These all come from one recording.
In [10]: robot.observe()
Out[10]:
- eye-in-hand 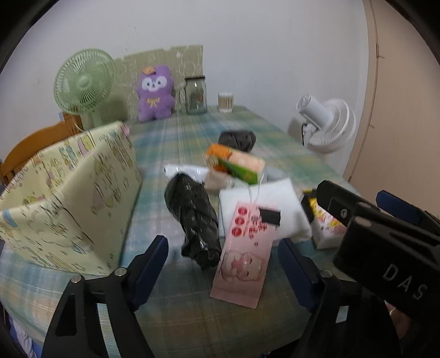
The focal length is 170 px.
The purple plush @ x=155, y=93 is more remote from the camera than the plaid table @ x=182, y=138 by 10.2 cm.
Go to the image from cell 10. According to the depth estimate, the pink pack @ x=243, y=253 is 13.1 cm from the camera.
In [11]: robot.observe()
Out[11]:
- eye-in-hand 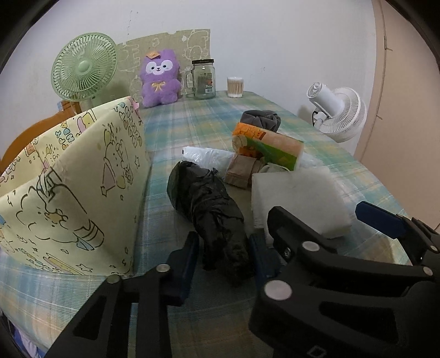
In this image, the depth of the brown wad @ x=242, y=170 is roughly 17.2 cm.
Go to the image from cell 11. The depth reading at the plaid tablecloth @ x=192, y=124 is 31.8 cm.
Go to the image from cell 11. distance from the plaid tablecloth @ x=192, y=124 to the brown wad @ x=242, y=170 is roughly 20.2 cm
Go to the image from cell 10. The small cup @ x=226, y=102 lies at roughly 53.6 cm from the camera.
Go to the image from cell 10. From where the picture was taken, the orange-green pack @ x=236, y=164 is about 18.0 cm away.
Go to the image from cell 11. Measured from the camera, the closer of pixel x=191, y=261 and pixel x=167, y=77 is pixel x=191, y=261.
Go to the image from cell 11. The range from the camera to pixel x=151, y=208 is 15.8 cm.
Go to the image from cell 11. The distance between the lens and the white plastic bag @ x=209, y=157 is 18.1 cm.
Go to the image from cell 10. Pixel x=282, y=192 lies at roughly 16.6 cm from the camera.
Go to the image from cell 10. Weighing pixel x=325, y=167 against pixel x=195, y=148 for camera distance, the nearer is pixel x=325, y=167.
